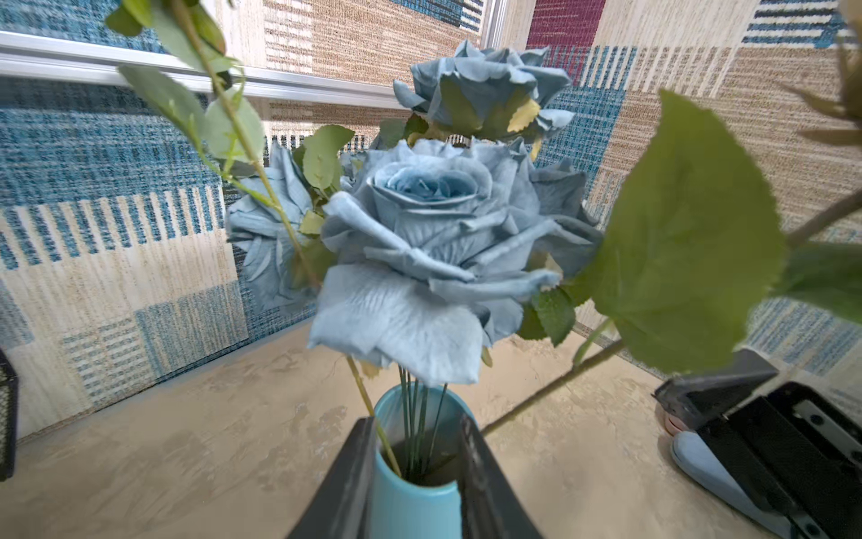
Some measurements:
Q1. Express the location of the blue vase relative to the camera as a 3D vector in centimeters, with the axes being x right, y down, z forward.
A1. (0.0, 12.4, 15.9)

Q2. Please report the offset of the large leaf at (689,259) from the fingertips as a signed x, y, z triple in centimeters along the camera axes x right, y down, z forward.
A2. (9.9, -5.1, 1.3)

